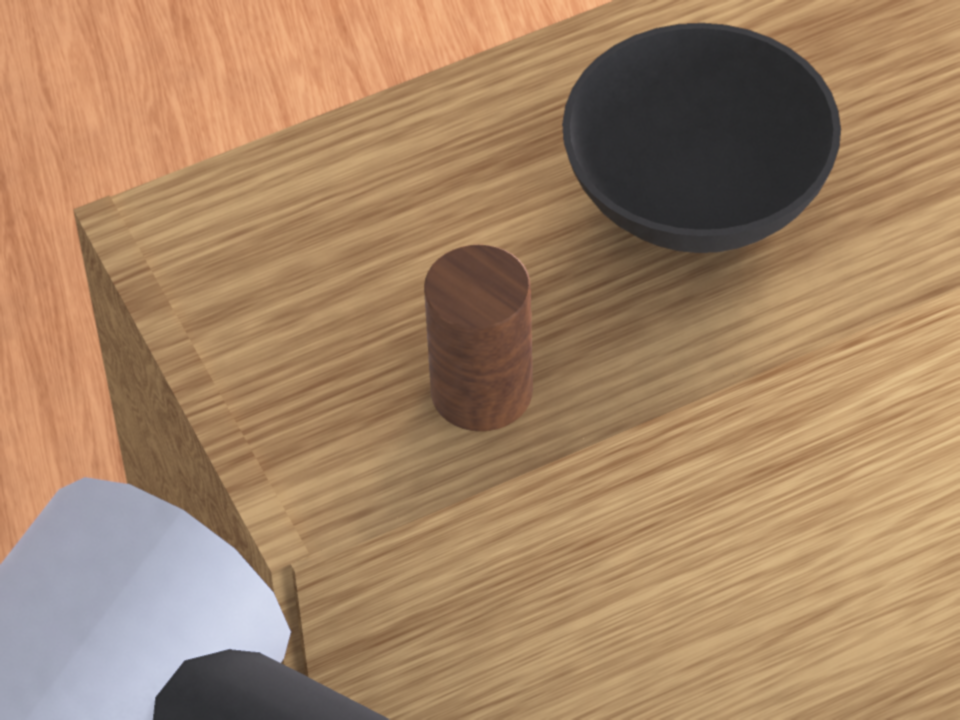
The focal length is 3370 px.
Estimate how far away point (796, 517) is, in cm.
136.5
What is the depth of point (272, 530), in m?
1.232
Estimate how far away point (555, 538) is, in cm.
128.9
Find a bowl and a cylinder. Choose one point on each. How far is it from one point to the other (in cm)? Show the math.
Bowl: at (701, 135), depth ~ 133.3 cm
Cylinder: at (479, 337), depth ~ 120.8 cm
Difference across the image ~ 11.9 cm
Depth difference = 133.3 - 120.8 = 12.5 cm
Total distance = sqrt(difference across the image**2 + depth difference**2) = sqrt(11.9**2 + 12.5**2) = 17.3 cm
